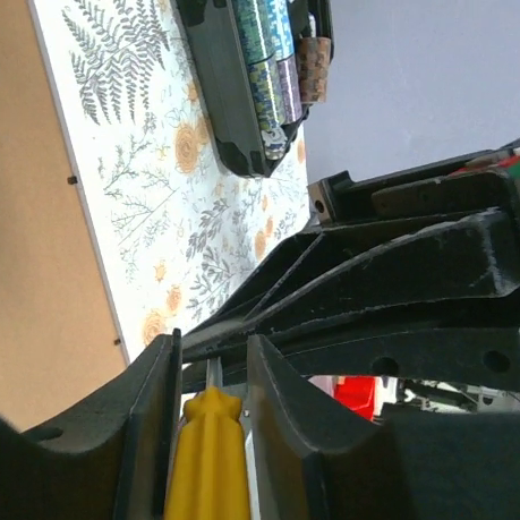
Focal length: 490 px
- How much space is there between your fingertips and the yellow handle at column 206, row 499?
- 0.059 meters
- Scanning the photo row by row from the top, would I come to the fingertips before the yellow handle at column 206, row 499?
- yes
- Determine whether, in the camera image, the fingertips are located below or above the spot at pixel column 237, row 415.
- above
